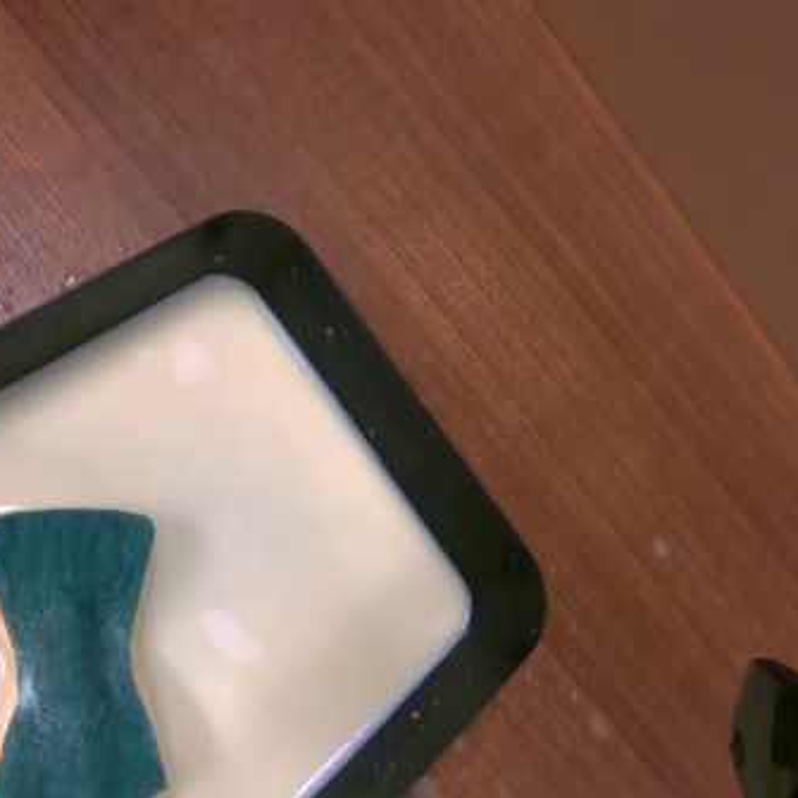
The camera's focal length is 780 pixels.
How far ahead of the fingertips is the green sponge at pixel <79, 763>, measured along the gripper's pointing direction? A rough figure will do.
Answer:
The green sponge at pixel <79, 763> is 0.08 meters ahead.
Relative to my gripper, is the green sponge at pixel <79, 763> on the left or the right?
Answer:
That's left.
